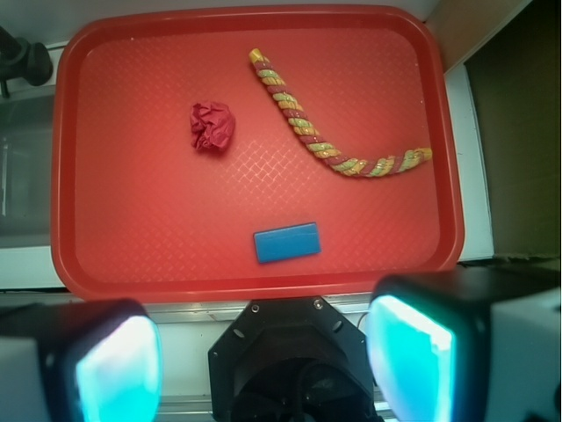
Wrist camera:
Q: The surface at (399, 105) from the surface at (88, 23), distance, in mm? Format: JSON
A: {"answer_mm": 352}
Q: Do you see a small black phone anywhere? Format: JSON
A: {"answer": false}
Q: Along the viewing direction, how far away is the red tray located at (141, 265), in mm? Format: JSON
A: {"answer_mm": 284}
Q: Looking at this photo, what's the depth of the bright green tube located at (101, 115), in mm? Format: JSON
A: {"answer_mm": null}
